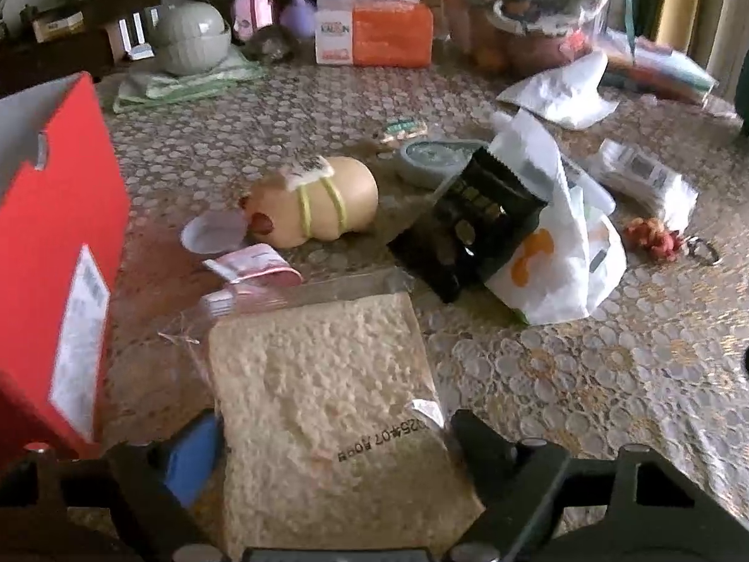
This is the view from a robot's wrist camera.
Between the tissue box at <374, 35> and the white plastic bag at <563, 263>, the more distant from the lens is the tissue box.
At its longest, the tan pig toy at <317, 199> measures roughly 7.6 centimeters.
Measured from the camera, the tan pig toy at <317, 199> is 25.0 centimeters away.
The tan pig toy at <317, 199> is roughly 4.3 centimeters across.
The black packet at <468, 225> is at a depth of 24.2 centimeters.
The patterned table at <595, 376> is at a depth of 21.0 centimeters.
